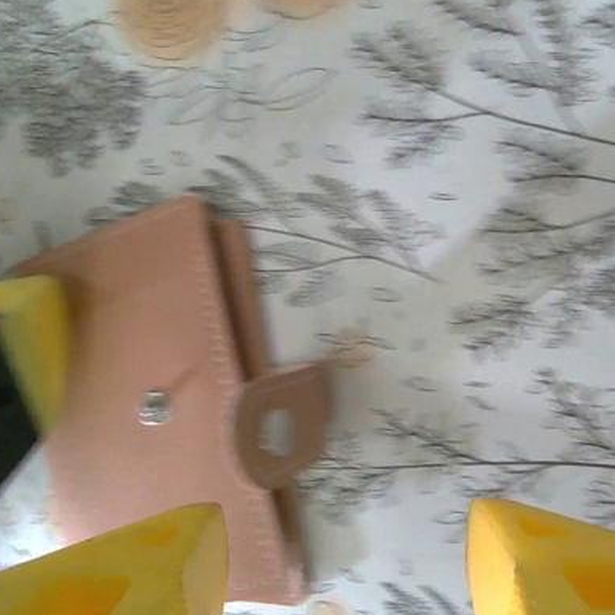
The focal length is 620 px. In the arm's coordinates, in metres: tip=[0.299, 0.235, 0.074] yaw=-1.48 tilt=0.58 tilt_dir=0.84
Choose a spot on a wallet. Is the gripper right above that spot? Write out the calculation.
Wallet: at (174, 386)
Going straight down, the gripper lands at: (448, 435)
Gap right in the image ~ -0.072 m
Gap up in the image ~ 0.010 m
Image right, in the arm's axes = (cos(yaw), sin(yaw)) = (cos(-1.48), sin(-1.48)) = (0.091, -0.996)
Image up, in the arm's axes = (-sin(yaw), cos(yaw)) = (0.996, 0.091)
Move = gap right * image right + gap up * image up = -0.072 * (0.091, -0.996) + 0.010 * (0.996, 0.091) = (0.003, 0.073) m
New position = tip + move = (0.299, 0.235) + (0.003, 0.073) = (0.302, 0.308) m
Length of the move = sqrt(0.003**2 + 0.073**2) = 0.073 m
Lined up (within 0.02 m)? 0.073 >= 0.02, so no
